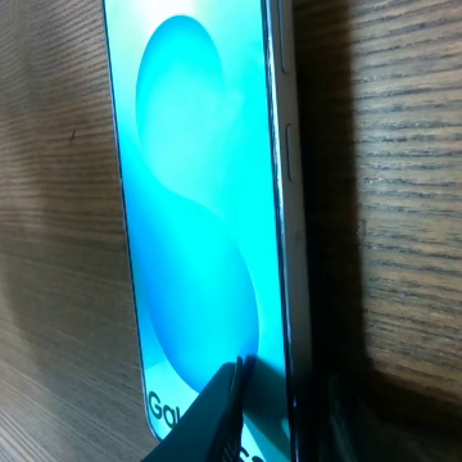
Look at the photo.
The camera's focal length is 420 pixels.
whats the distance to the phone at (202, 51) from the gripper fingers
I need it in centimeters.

7.6 cm

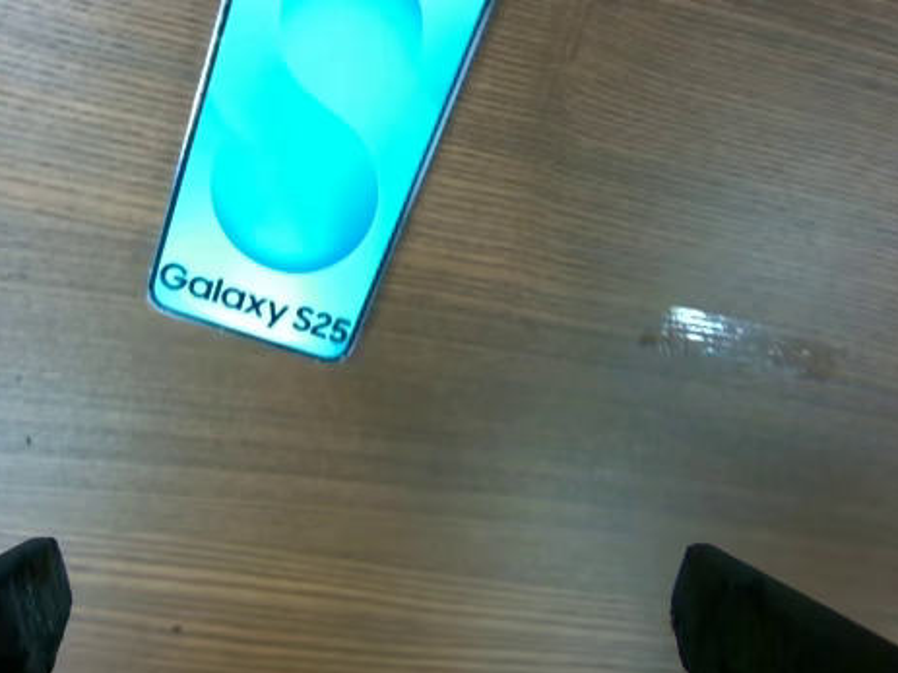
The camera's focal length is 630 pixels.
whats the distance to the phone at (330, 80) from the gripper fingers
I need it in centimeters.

14.1 cm

